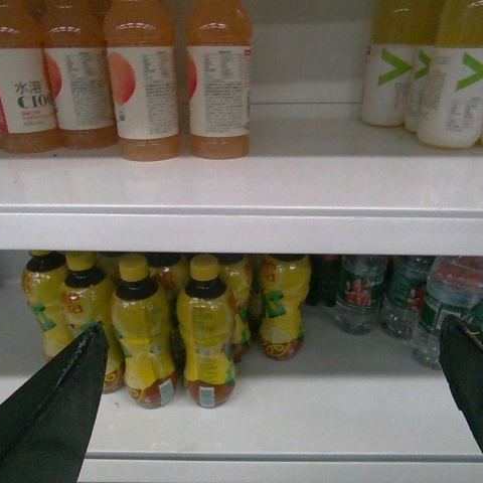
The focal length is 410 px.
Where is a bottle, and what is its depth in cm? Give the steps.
Pixel: (139, 29)
Opposite edges: (111, 81), (175, 77)
Span in the image = √((175 - 111)² + (81 - 77)²) = 64 px
Real span ≈ 6.0 cm
Depth = focal length · real span / span in the image = 410 · 6.0 / 64 = 38.4 cm
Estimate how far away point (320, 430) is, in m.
0.487
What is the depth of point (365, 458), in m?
0.462
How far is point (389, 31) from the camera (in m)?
0.490
